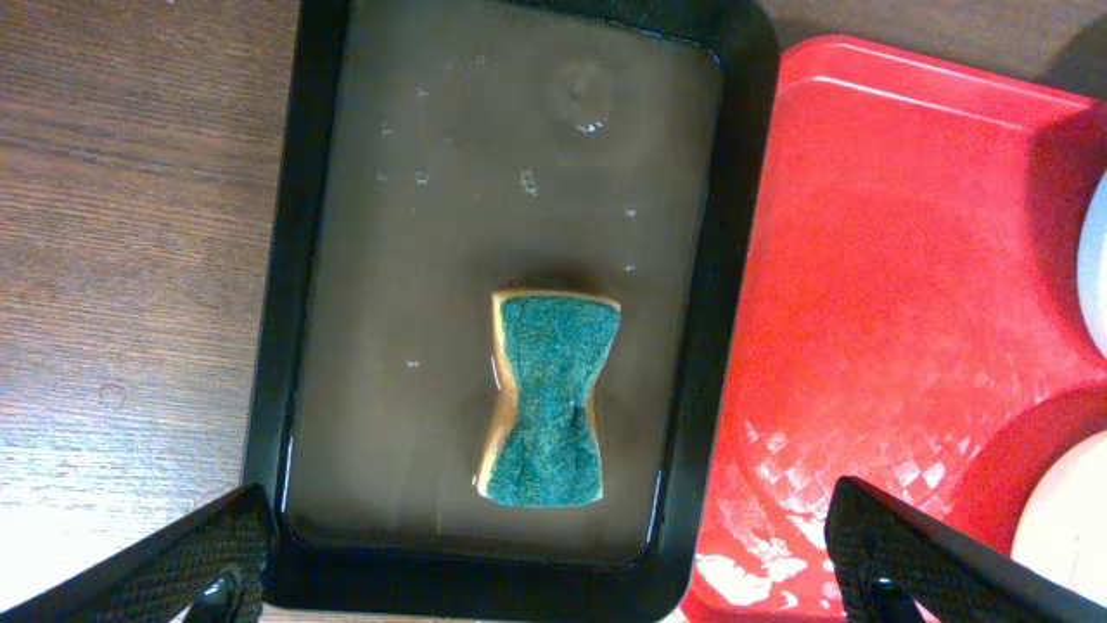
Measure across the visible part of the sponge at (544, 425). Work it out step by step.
True size ≈ 9.7 cm
Endpoints: (537, 508), (558, 291)
Size in the image = √((558 - 537)² + (508 - 291)²) = 218 px
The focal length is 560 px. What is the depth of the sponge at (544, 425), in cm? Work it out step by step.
Depth = focal length × true size / size in the image = 560 × 9.7 / 218 = 24.9 cm
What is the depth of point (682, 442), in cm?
26.5
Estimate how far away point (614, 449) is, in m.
0.27
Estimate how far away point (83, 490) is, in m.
0.23
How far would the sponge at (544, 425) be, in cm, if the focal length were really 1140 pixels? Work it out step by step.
Depth = focal length × true size / size in the image = 1140 × 9.7 / 218 = 50.7 cm
